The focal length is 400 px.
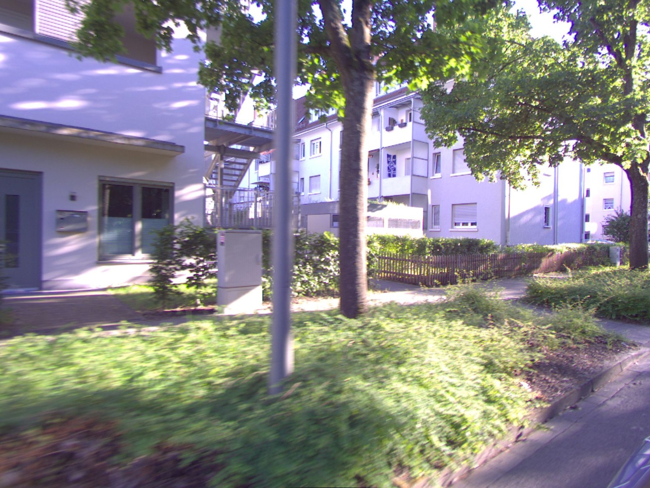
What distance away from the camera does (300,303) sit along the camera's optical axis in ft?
26.4

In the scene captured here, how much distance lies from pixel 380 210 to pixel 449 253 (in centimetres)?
399

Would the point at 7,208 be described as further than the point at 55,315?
Yes

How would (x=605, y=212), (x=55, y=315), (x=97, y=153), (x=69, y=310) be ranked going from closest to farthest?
(x=55, y=315) < (x=69, y=310) < (x=97, y=153) < (x=605, y=212)

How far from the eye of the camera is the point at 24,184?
8714 mm

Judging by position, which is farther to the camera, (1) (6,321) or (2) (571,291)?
(2) (571,291)

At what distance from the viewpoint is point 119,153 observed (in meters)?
9.72

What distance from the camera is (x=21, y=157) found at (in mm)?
8567

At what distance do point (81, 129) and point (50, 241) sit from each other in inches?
96.2

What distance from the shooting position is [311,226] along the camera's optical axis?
51.2ft

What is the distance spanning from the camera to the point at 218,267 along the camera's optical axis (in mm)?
7262

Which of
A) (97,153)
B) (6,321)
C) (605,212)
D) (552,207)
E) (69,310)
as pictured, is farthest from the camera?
(605,212)

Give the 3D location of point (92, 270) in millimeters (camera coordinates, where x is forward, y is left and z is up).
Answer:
(9444, 5361, -585)

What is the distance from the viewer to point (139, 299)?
7.56 meters

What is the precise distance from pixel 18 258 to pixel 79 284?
4.06 ft

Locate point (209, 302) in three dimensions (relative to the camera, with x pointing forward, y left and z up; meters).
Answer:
(8.08, 2.30, -1.11)

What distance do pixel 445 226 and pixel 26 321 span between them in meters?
21.1

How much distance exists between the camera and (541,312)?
25.4 feet

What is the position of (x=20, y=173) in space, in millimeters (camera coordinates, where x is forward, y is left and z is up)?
(8645, 6419, 1422)

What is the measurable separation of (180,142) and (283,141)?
898 centimetres

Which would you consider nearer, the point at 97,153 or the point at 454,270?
the point at 97,153

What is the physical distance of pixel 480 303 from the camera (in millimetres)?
6992

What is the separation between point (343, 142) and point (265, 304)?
4.33 m
